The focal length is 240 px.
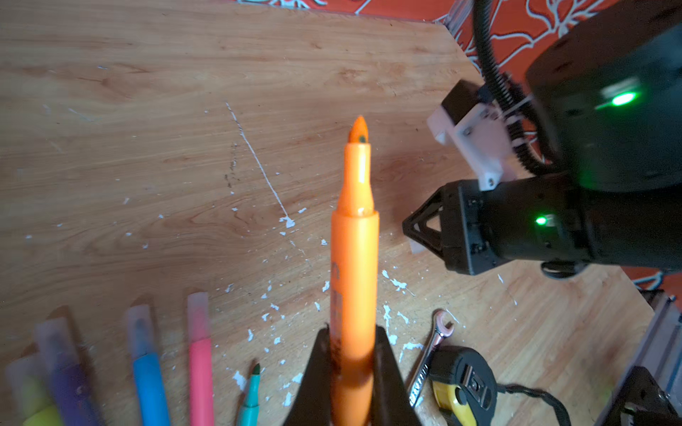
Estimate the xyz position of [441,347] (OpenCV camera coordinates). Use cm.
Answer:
(10.3, 14.5, 26.1)

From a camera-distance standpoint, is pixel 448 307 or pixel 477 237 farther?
pixel 448 307

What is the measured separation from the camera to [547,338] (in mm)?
319

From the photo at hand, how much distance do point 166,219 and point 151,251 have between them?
0.098ft

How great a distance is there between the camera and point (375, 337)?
0.082 meters

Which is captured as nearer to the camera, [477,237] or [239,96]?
[477,237]

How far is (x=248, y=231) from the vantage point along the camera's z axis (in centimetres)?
24.9

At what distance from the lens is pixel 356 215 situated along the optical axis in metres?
0.069

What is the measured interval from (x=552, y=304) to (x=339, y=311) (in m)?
0.420

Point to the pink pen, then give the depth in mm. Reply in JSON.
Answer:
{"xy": [201, 368], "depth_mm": 185}

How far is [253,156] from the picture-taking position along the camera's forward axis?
11.30 inches

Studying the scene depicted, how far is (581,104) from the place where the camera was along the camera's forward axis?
9.6 centimetres

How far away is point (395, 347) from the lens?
251 millimetres

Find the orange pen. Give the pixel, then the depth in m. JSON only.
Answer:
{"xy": [354, 258], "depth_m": 0.070}

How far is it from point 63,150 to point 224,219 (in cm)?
15.4

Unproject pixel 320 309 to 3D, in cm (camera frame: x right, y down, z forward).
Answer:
(-2.7, 9.9, 24.3)

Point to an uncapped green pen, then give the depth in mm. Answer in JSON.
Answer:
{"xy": [252, 394], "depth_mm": 189}

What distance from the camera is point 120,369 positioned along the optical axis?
17.8cm

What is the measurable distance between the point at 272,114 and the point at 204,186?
12.7cm
